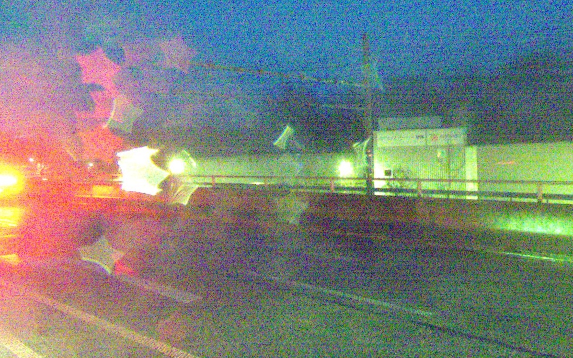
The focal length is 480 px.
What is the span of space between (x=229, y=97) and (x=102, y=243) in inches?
514

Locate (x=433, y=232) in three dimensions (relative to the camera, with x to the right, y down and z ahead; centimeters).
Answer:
(265, 94, 848)

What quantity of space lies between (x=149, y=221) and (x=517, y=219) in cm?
941

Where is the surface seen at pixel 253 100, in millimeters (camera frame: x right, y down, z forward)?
(-1537, -3666, 23018)

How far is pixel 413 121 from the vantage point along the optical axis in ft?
240

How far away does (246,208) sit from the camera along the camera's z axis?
1247 centimetres

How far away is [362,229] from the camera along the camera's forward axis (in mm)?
9650

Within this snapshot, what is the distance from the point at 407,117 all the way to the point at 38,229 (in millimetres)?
66548

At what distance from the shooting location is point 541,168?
40.7 meters

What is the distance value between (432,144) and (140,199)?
1530 inches

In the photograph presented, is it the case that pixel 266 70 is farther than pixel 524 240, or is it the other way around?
pixel 266 70

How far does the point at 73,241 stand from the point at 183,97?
430 inches

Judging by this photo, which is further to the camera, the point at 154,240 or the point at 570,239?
the point at 154,240

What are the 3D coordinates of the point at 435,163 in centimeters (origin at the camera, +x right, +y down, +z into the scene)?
(1572, -160, 4921)

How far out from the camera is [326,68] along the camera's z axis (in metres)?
16.4

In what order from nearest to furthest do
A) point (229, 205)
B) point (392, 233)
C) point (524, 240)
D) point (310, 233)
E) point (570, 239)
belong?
point (570, 239)
point (524, 240)
point (392, 233)
point (310, 233)
point (229, 205)

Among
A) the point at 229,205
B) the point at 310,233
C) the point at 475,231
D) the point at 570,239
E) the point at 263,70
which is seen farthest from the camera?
the point at 263,70

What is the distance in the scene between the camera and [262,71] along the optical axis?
23.5 meters

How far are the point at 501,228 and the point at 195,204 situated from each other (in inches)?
349

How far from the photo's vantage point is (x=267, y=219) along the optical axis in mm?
11735

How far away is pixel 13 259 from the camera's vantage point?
815cm

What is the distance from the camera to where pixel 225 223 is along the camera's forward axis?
12.3 meters

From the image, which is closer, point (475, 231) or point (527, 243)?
point (527, 243)
